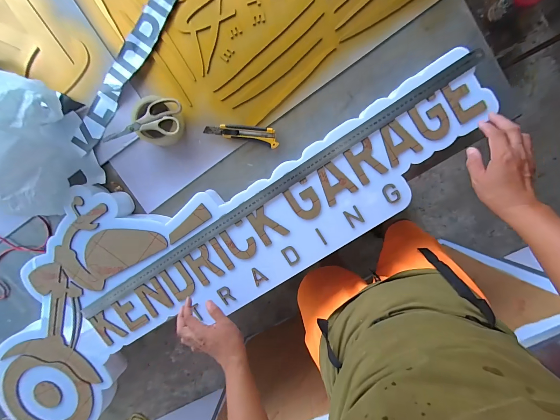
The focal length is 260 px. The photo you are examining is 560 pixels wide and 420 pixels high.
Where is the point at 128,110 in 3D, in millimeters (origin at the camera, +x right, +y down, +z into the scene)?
(-364, -239, 620)

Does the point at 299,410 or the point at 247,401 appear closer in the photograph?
the point at 247,401

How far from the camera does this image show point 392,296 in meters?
0.497

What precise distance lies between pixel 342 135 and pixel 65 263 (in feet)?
2.293

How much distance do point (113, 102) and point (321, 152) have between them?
1.659ft

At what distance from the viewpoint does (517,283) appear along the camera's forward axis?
0.771 m

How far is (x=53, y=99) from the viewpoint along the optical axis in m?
0.535

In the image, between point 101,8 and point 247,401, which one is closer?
point 247,401

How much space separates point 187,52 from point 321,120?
1.124 feet

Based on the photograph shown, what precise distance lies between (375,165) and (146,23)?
60.6 cm

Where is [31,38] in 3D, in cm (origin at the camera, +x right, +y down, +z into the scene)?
(-59.0, -40.7, 61.1)

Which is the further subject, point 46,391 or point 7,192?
point 46,391

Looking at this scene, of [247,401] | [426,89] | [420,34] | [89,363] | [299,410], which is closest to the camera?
[247,401]

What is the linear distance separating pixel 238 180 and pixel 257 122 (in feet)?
0.467

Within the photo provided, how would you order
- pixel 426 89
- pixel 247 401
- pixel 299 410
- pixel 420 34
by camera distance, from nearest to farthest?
pixel 247 401, pixel 426 89, pixel 420 34, pixel 299 410

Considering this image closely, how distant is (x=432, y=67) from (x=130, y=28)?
662mm

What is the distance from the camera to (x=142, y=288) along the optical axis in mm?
599

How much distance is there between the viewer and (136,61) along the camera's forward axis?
600 mm

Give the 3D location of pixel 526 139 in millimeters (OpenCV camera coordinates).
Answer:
(402, -115, 420)

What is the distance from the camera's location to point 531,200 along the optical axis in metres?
0.394

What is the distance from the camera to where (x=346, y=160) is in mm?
536

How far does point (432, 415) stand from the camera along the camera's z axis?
0.759 feet

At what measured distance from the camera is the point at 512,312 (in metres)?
0.706
